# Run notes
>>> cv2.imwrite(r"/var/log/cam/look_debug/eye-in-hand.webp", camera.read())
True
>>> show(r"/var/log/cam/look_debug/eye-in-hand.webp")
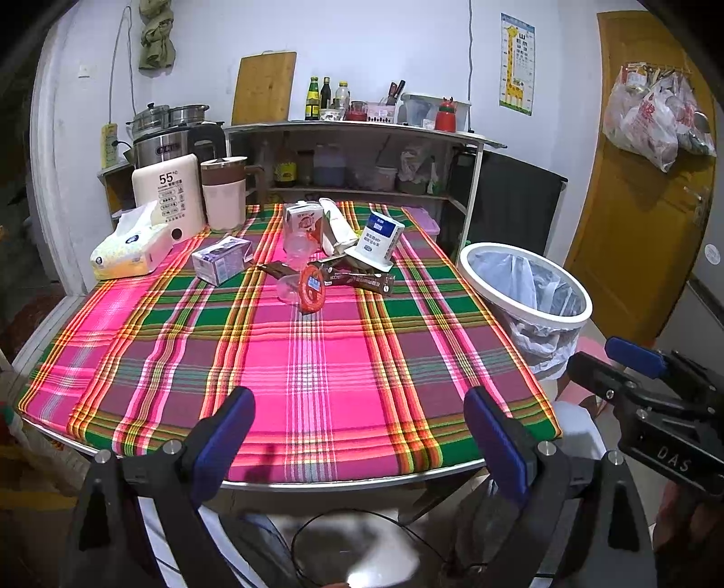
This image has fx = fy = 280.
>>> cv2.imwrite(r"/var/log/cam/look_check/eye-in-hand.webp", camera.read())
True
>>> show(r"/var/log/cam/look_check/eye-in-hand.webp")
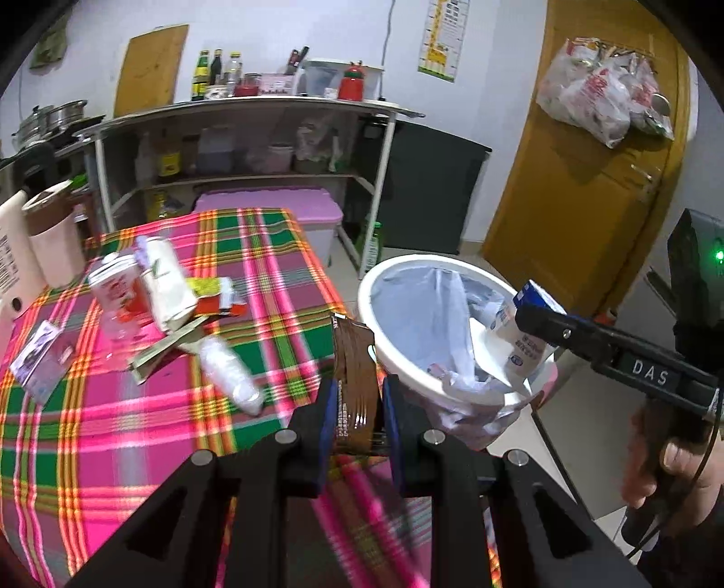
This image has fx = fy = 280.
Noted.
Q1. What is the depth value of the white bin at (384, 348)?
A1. The distance from the camera to the white bin at (384, 348) comes out to 23.6 centimetres.

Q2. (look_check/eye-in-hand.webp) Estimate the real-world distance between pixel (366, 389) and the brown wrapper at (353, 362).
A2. The actual distance between pixel (366, 389) and the brown wrapper at (353, 362) is close to 1.5 centimetres.

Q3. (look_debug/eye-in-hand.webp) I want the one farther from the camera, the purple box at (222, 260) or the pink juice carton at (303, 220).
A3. In terms of distance to the camera, between the purple box at (222, 260) and the pink juice carton at (303, 220) the larger belongs to the pink juice carton.

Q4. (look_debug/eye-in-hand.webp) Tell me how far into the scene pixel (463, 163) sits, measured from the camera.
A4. Pixel (463, 163) appears at a camera distance of 121.4 centimetres.

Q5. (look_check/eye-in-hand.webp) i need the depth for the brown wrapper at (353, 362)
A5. Relative to the camera, the brown wrapper at (353, 362) sits at a depth of 13.2 centimetres.

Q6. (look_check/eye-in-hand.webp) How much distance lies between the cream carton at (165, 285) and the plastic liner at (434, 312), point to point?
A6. The cream carton at (165, 285) and the plastic liner at (434, 312) sit about 34.8 centimetres from each other.

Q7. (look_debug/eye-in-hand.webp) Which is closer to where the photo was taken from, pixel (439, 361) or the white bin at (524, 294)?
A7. The nearer to the camera, of pixel (439, 361) and the white bin at (524, 294), is pixel (439, 361).

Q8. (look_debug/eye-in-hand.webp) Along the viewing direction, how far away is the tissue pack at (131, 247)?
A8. The camera sees the tissue pack at (131, 247) at a depth of 30.2 centimetres.

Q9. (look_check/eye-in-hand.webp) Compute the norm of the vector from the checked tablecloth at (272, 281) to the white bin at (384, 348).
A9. The real-world distance between the checked tablecloth at (272, 281) and the white bin at (384, 348) is approximately 14.6 centimetres.

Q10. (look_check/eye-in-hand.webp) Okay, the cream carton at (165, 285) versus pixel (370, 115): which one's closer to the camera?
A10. Of the two, the cream carton at (165, 285) and pixel (370, 115), the one nearest the camera is the cream carton at (165, 285).

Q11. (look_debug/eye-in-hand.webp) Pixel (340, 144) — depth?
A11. Along the camera's viewing axis, pixel (340, 144) is 120.9 centimetres out.

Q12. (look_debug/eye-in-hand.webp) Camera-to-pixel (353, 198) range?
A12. Relative to the camera, pixel (353, 198) sits at a depth of 129.1 centimetres.

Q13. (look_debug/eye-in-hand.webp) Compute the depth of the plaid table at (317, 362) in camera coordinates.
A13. The plaid table at (317, 362) lies at roughly 23.1 centimetres from the camera.

